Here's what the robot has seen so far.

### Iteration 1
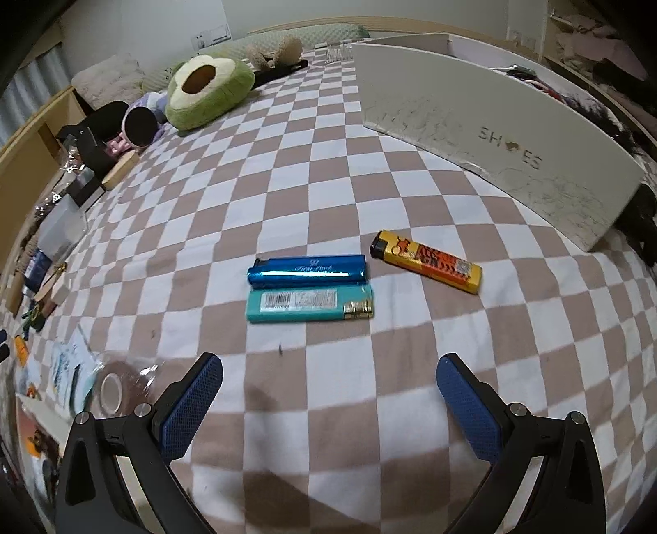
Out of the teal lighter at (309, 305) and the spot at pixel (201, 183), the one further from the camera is the spot at pixel (201, 183).
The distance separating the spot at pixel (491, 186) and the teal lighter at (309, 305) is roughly 20.9 cm.
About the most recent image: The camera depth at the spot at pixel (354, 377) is 13.5 cm.
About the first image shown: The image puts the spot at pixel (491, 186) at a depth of 20.2 cm.

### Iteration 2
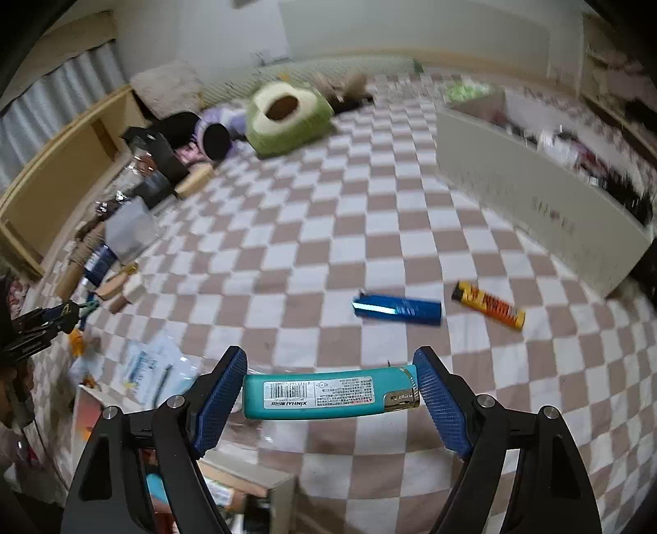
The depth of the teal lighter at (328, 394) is 10.4 cm.
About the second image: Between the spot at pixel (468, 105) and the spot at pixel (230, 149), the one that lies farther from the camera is the spot at pixel (230, 149).
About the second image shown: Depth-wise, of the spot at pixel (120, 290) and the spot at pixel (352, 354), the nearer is the spot at pixel (352, 354).

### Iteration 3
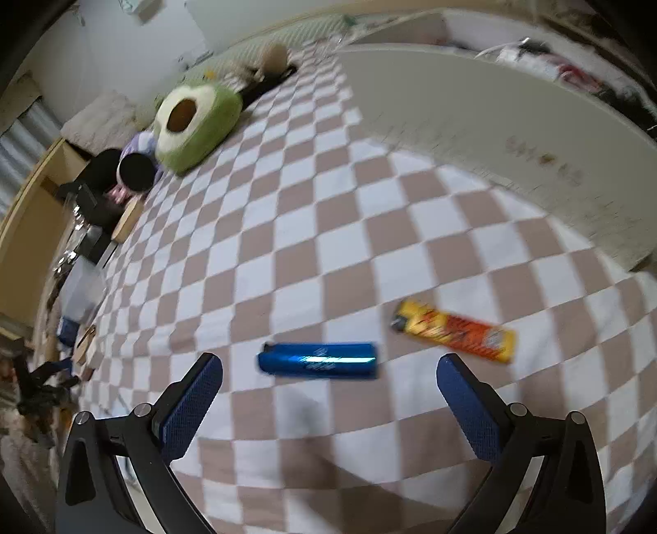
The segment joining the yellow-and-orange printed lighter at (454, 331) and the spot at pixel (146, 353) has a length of 29.2 cm.
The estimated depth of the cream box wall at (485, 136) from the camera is 14.0 cm.
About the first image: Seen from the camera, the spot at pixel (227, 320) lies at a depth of 16.2 cm.

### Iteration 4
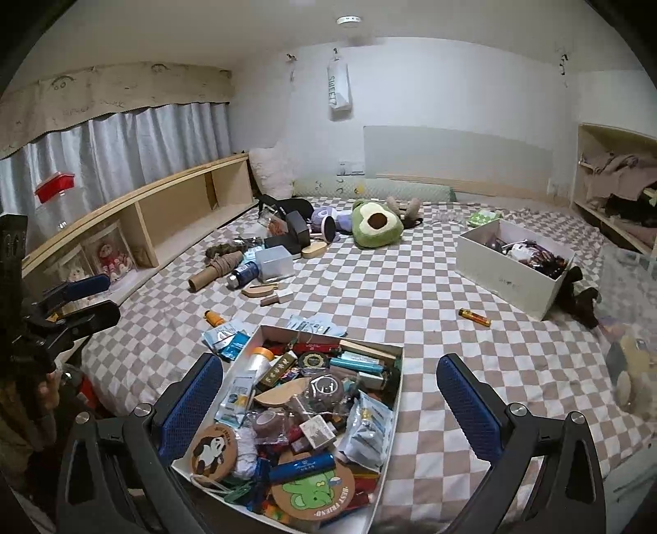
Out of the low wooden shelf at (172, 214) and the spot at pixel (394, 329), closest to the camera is the spot at pixel (394, 329).
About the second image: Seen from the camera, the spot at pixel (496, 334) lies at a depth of 19.1 cm.
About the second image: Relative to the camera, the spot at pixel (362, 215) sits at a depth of 30.4 cm.
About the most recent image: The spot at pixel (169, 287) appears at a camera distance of 67.1 cm.
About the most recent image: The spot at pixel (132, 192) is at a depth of 58.8 cm.
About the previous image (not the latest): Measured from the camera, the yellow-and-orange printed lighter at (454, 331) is 13.4 cm away.
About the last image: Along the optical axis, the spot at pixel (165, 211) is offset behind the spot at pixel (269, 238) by 13.0 cm.
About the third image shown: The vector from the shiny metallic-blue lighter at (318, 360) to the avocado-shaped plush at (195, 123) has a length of 37.1 cm.
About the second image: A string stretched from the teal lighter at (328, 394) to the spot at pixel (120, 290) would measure 41.7 cm.
